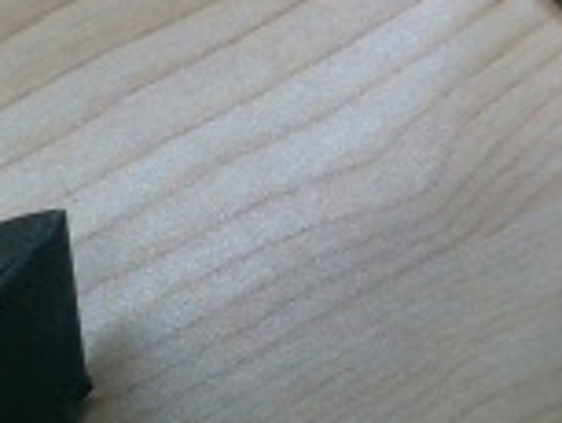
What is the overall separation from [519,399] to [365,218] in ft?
0.11

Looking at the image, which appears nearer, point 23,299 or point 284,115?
point 23,299

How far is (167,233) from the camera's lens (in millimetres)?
114

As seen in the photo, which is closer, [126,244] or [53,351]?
[53,351]

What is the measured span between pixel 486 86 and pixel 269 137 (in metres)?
0.04

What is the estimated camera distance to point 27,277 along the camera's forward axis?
83 millimetres

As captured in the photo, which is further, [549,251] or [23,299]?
[549,251]

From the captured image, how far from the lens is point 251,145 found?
0.397 feet

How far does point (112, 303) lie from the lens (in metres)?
0.11

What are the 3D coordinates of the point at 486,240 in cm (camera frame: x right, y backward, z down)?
(2.9, -11.2, 0.4)

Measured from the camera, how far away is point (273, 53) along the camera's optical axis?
13.0 cm

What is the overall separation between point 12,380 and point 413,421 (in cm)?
4.9

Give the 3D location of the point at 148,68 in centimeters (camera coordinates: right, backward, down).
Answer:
(-2.1, -12.9, -2.2)

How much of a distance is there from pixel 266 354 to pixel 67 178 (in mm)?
40

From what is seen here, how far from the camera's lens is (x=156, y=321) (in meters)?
0.11

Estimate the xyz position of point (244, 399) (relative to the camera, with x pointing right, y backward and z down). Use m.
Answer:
(-0.005, -0.102, 0.024)

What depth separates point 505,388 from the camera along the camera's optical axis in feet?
0.33

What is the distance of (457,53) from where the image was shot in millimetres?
128

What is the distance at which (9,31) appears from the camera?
13.3 cm

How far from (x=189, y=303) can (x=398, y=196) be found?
3.4cm

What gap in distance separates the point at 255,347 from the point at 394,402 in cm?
2.0
